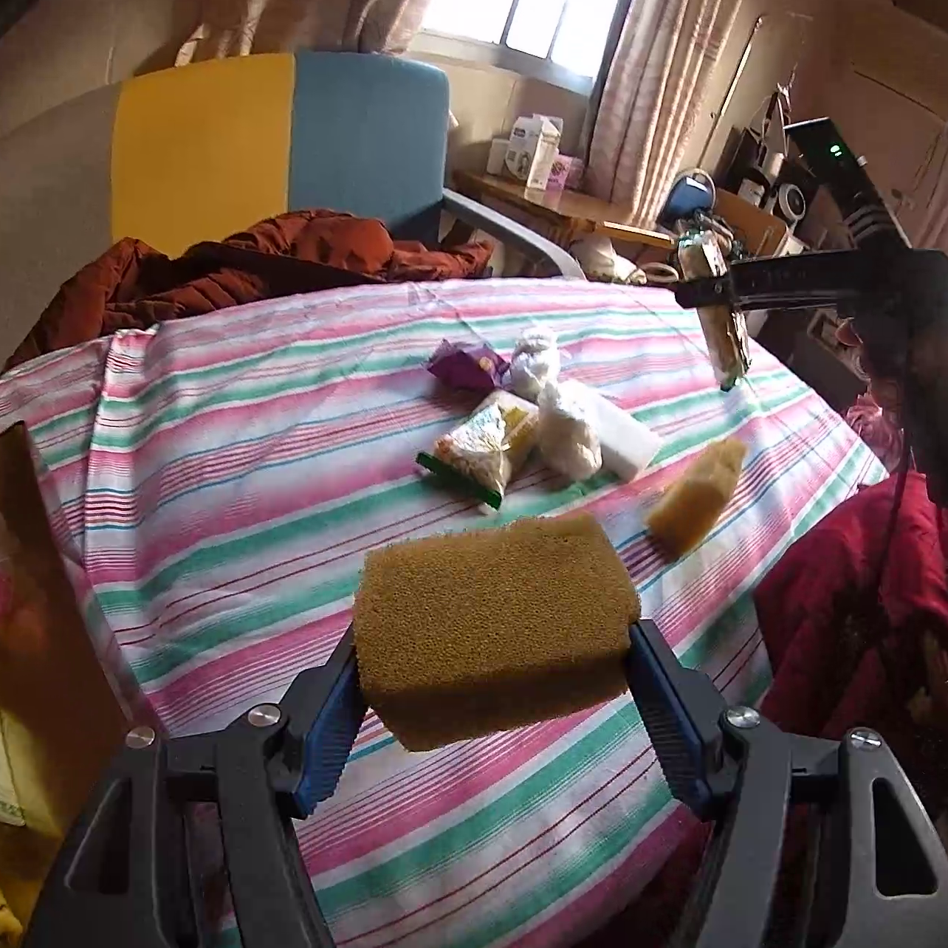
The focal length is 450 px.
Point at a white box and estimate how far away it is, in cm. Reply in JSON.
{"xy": [534, 142], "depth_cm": 99.0}
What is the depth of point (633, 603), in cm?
11.1
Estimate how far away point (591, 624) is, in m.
0.106
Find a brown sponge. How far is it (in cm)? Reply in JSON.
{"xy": [497, 629], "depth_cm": 10.3}
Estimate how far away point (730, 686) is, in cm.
22.8
